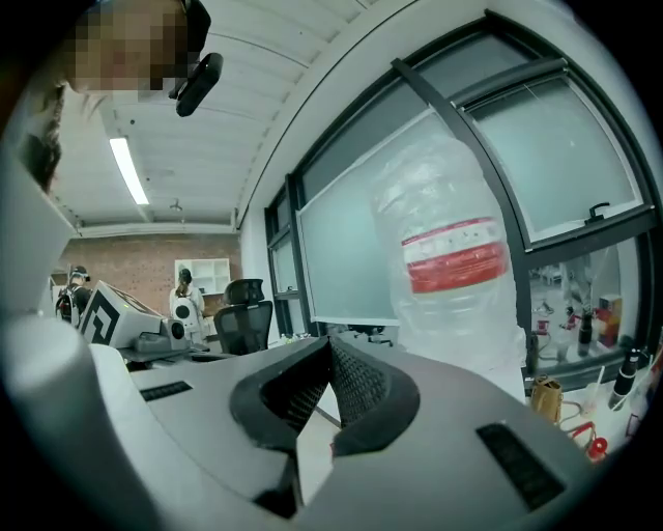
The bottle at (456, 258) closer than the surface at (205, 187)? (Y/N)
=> Y
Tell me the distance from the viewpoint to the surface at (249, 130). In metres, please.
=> It's about 1.297 metres away.
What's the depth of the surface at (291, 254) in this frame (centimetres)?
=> Approximately 193.3 centimetres.
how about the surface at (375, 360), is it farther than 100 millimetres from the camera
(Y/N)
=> N
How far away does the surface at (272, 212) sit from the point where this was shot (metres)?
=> 2.481 metres from the camera.
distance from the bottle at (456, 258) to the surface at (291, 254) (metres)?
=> It's about 1.868 metres.
